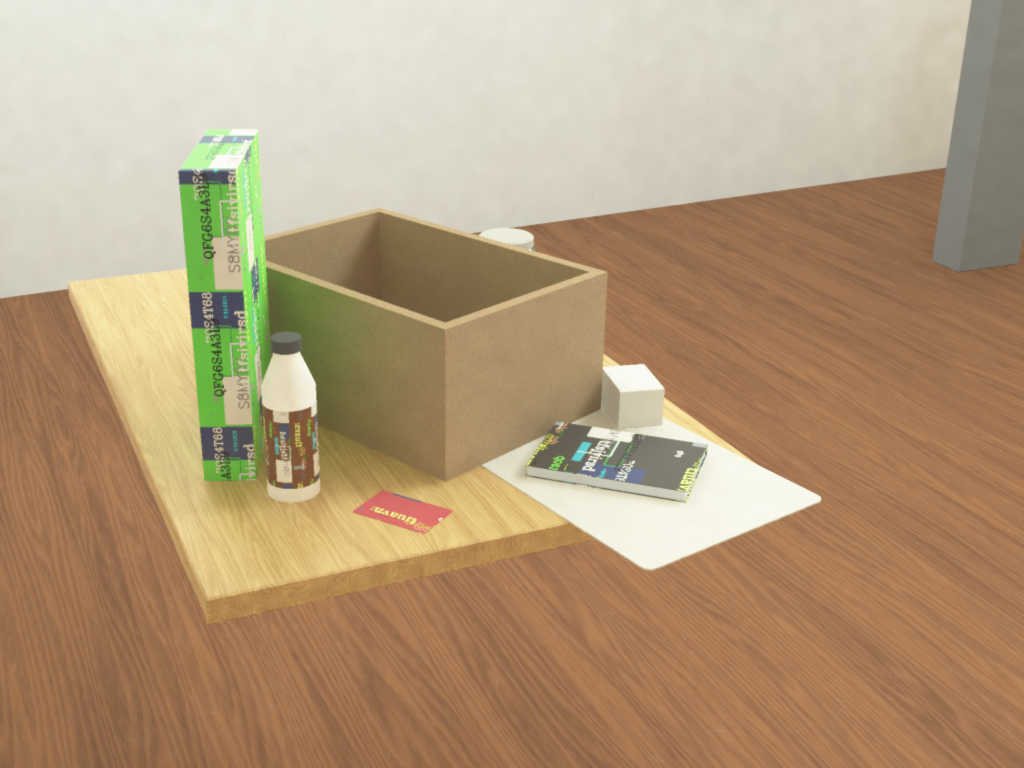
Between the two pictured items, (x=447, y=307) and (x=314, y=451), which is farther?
(x=447, y=307)

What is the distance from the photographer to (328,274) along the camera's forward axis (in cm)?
163.9

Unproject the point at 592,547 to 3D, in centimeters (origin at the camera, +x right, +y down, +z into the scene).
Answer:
(16.7, 33.9, 267.7)

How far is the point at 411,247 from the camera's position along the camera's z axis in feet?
5.417

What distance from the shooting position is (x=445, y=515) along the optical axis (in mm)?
1284

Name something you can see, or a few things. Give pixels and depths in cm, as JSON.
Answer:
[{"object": "bottle", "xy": [290, 422], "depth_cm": 127.1}, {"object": "card", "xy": [403, 511], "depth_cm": 129.0}]

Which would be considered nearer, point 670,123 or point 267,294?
point 267,294

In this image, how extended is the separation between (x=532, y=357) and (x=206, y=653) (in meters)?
1.188

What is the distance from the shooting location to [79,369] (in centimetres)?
350.4

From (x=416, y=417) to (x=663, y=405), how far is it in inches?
11.86

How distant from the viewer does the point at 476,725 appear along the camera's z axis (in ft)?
7.009

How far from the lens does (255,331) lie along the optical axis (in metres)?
1.353

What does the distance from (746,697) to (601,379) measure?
942 mm

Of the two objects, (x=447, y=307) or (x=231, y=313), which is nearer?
(x=231, y=313)

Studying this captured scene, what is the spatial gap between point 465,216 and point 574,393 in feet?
10.889

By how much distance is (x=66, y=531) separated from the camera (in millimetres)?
2699

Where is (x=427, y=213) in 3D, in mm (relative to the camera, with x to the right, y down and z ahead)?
(-304, -614, 4647)

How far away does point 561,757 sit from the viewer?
206.6 centimetres
